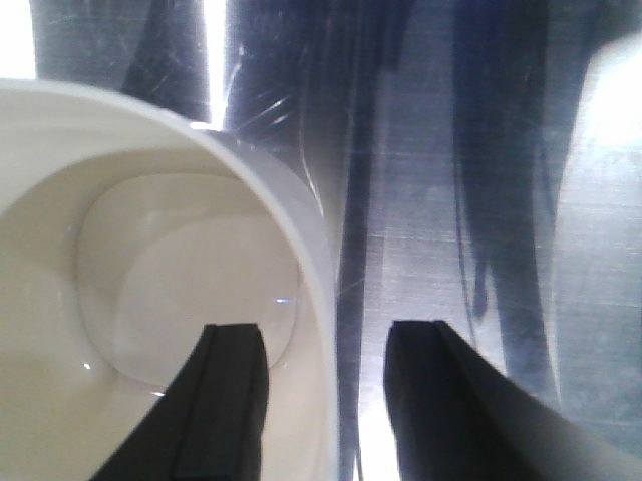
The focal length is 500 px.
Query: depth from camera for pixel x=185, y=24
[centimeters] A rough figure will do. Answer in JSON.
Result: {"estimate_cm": 20}
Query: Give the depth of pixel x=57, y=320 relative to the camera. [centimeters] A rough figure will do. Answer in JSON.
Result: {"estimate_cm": 19}
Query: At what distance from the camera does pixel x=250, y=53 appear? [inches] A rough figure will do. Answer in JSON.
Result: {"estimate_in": 8}
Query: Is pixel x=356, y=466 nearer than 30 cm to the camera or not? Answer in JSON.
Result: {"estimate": true}
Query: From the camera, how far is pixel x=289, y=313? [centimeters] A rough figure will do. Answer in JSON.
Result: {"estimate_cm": 19}
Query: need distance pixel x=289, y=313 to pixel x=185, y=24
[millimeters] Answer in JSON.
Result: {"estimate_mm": 121}
